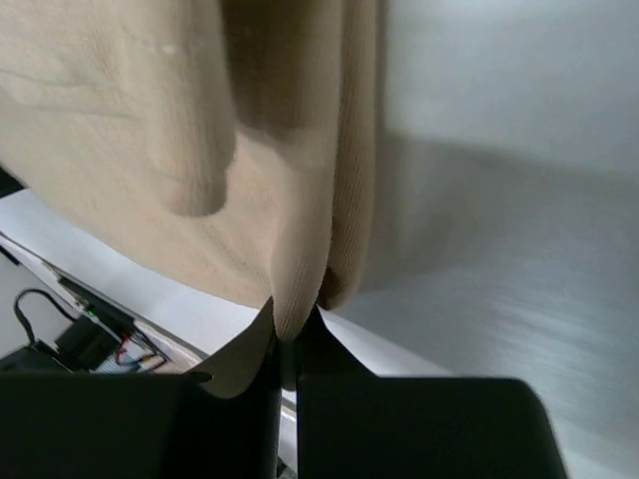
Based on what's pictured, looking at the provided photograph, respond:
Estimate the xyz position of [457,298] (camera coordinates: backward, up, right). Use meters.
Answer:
(-0.102, -0.014, 0.034)

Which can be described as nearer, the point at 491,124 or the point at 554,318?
the point at 491,124

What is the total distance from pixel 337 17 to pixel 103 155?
11.6 cm

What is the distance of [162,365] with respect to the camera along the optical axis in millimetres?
564

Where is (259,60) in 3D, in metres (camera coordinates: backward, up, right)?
(-0.076, 0.033, -0.011)

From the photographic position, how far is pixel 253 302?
0.16 meters

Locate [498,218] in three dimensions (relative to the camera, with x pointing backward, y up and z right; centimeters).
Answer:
(-7.7, 0.4, 3.3)

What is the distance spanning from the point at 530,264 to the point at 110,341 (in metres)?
0.53

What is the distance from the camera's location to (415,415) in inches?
1.22

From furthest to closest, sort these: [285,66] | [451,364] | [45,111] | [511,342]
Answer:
[45,111] → [451,364] → [511,342] → [285,66]

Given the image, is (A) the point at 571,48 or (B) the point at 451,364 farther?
(B) the point at 451,364

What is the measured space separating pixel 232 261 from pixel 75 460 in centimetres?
11.8

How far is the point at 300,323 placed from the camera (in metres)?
0.11

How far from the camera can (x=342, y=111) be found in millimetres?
78

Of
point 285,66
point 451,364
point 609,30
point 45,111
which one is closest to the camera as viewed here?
point 609,30

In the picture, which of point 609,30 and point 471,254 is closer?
point 609,30

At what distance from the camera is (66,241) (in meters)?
0.39

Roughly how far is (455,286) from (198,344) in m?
0.30

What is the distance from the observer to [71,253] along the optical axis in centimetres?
42.0

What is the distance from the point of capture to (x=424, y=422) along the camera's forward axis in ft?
0.10

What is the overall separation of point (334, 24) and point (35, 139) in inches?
6.65

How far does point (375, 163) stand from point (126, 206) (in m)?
0.12

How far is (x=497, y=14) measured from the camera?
54 mm
